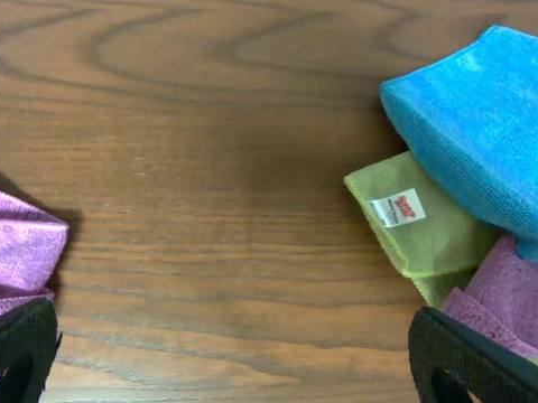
**Which 3D move takes the white tag at 397,208 to the cloth at 437,246, stated as camera left/right, up/down and forward/back distances?**
Right by 2.5 centimeters, then down by 2.5 centimeters, then back by 0.4 centimeters.

**is the white tag more than 1 centimeter across
(Y/N)**
Y.

